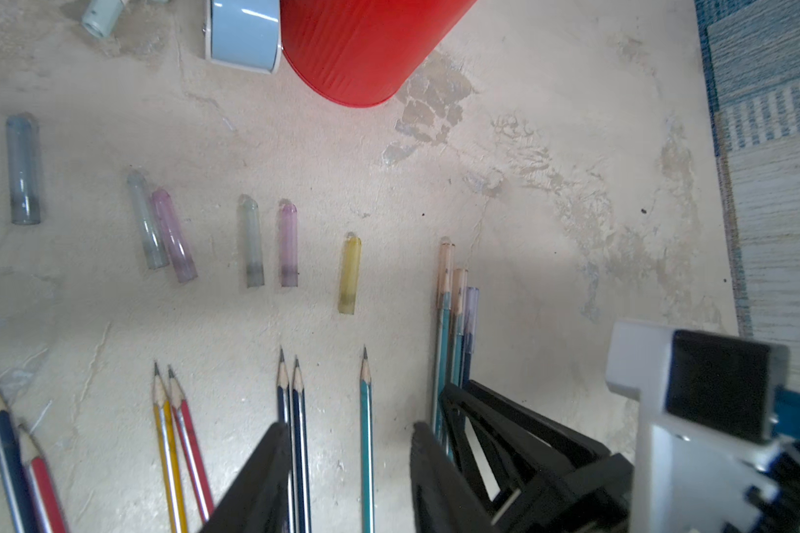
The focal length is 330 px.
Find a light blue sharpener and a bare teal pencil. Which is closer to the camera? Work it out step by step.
Light blue sharpener: pixel (245, 19), depth ~ 16.6 cm
Bare teal pencil: pixel (366, 426), depth ~ 21.3 cm
Comparison: 16.6 < 21.3
Answer: light blue sharpener
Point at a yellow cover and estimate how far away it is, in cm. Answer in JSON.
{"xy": [349, 274], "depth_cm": 22.0}
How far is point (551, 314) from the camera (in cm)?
30.1
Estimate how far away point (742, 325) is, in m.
0.479
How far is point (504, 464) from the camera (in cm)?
18.9
